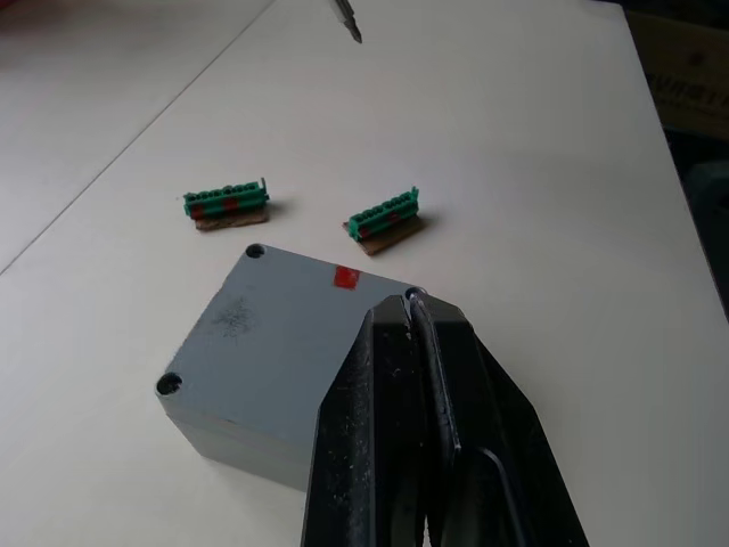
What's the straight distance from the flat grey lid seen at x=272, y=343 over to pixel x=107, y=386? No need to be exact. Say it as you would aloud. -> ten centimetres
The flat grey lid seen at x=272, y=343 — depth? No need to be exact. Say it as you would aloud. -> fifteen centimetres
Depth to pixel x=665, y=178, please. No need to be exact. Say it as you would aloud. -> thirty-two centimetres
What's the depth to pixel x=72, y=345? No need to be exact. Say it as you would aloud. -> twenty-one centimetres
